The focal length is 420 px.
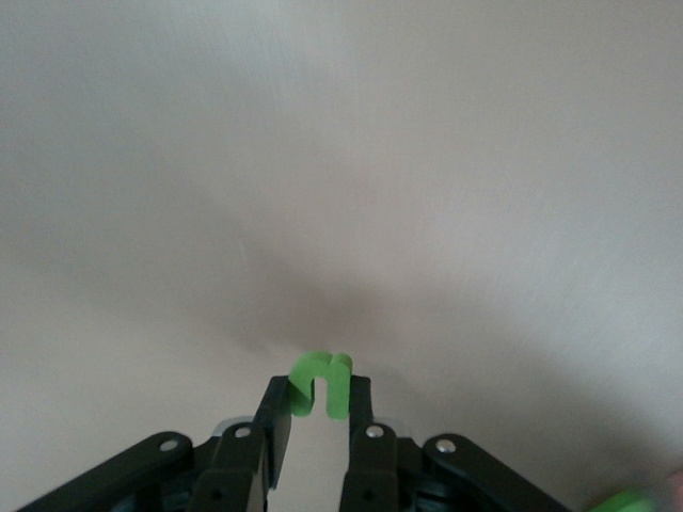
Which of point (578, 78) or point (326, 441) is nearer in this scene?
point (578, 78)

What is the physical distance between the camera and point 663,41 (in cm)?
16.1

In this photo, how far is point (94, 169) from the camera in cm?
19.0

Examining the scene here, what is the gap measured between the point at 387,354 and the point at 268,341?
5.7 cm

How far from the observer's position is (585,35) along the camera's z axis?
16.3 cm

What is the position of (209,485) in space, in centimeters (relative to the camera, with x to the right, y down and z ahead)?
(-2.9, 4.8, 8.8)

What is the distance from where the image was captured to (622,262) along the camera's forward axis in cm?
17.8

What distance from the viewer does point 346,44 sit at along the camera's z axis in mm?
171

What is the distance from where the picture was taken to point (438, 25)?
0.167 meters

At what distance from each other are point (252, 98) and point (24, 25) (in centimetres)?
10.6

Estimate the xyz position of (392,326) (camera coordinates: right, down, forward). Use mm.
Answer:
(22, 31, 192)

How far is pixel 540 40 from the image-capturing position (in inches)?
6.47

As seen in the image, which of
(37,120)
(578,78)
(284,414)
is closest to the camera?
(284,414)

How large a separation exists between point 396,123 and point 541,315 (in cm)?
10.7

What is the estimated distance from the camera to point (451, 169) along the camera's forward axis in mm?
176

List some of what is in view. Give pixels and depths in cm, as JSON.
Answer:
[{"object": "small green letter", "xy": [310, 370], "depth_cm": 14.8}]

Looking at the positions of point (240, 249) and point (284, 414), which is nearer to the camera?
point (284, 414)

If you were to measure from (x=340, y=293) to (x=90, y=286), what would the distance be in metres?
0.123
